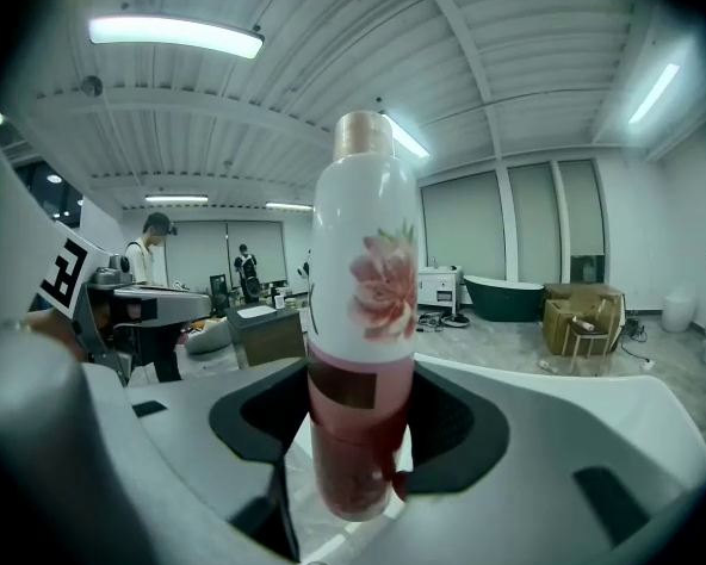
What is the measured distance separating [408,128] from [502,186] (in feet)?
6.422

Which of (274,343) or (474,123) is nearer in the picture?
(274,343)

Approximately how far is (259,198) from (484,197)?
5.284m

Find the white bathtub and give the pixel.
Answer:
(636,414)

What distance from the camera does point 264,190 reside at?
3551mm

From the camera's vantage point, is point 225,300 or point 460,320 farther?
point 225,300

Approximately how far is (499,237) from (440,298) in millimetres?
1566

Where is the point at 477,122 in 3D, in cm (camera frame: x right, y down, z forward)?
(171.1, -220.4, 162.7)

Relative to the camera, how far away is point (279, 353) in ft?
4.418

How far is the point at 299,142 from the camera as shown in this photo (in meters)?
2.169

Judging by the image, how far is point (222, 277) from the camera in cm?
416.0

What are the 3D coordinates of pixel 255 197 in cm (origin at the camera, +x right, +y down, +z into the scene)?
(-257.3, -220.3, 414.7)

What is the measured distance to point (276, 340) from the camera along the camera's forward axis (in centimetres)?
132.4

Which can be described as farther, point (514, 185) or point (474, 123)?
point (514, 185)

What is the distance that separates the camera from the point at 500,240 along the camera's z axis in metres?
2.627

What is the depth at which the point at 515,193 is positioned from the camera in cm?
222.9

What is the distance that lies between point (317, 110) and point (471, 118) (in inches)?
79.41

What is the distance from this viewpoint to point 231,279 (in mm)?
4888
